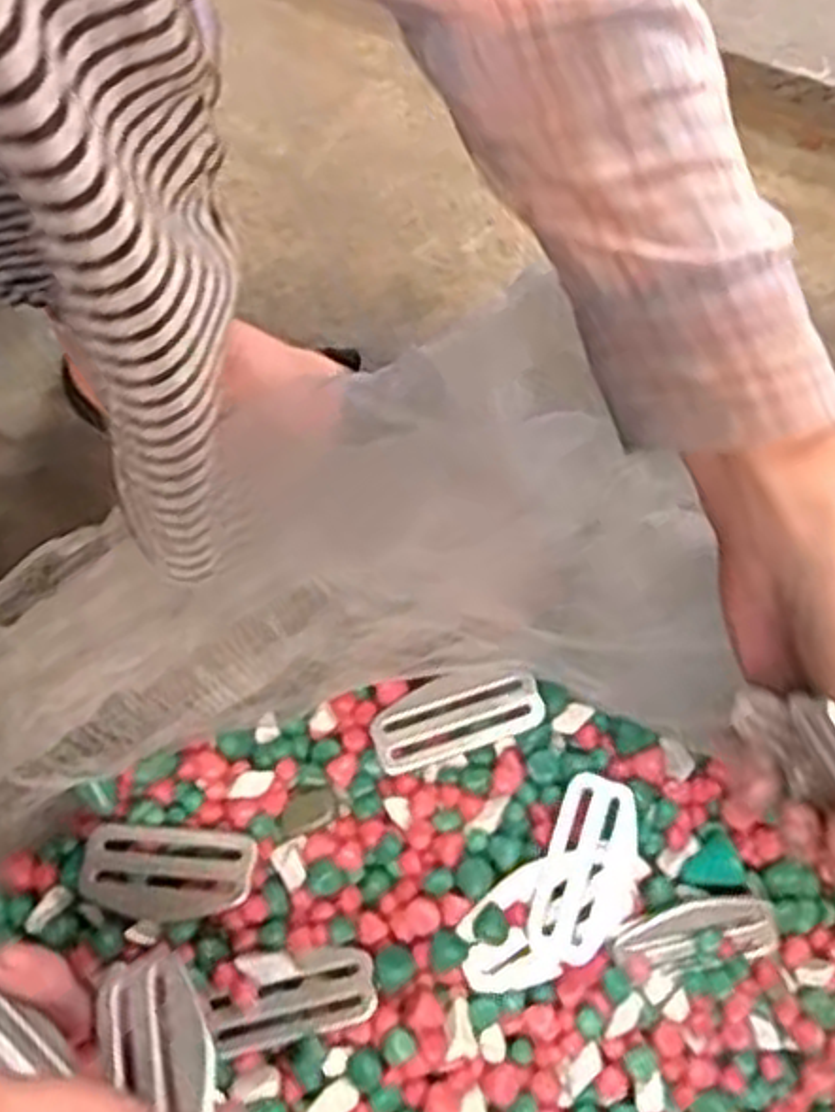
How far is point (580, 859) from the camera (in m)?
0.392
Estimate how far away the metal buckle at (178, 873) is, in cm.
39.6
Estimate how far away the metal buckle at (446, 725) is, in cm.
41.8
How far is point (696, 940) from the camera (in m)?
0.402
